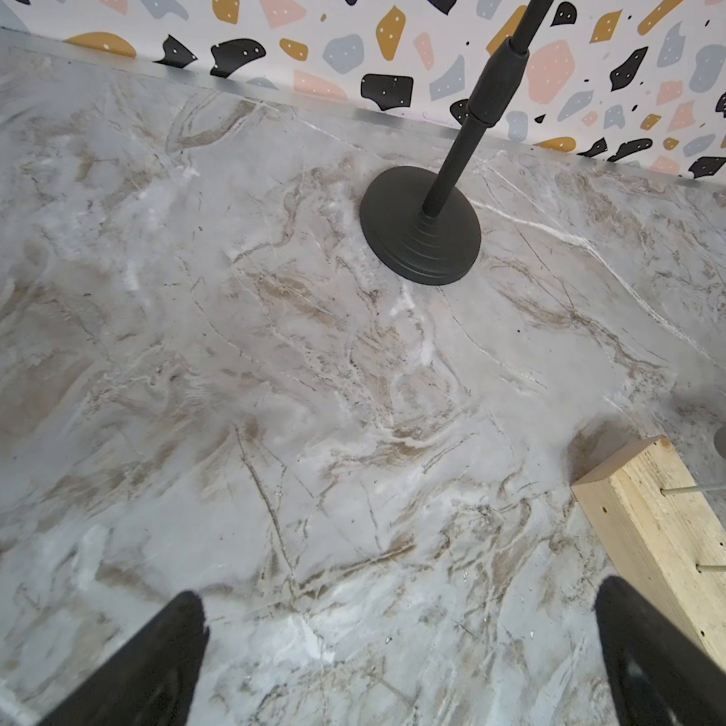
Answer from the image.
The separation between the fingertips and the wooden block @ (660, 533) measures eleven inches.
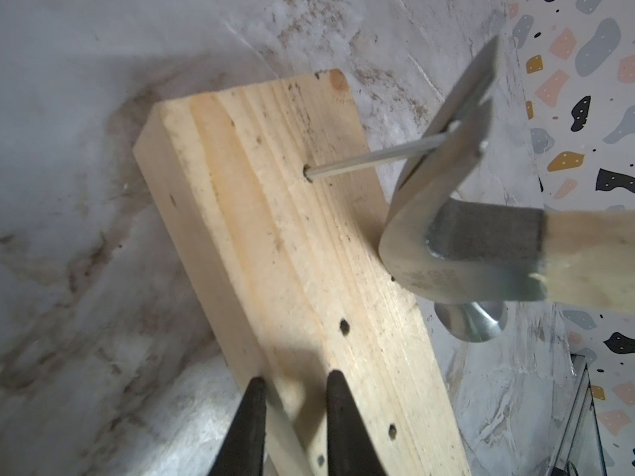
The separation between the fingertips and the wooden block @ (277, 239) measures two inches.
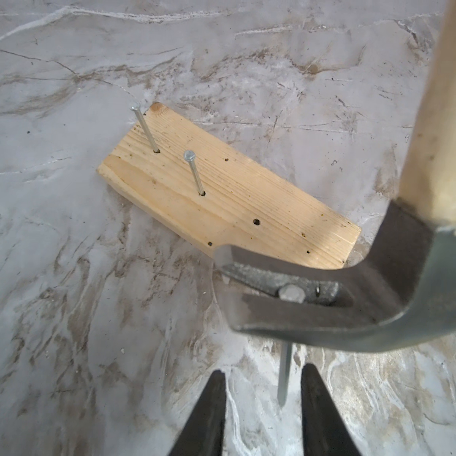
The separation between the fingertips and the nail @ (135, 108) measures eight inches.
